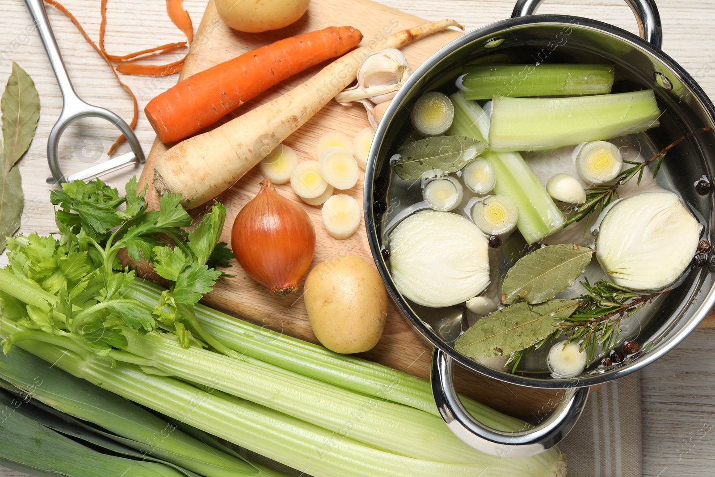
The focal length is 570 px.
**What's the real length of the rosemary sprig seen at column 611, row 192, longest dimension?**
I make the rosemary sprig seen at column 611, row 192 about 12.7cm.

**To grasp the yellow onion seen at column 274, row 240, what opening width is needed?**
Somewhere near 6.5cm.

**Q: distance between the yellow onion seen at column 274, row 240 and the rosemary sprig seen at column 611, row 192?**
The distance is about 24.6cm.

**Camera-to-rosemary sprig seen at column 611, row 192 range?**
It's 40.4cm away.

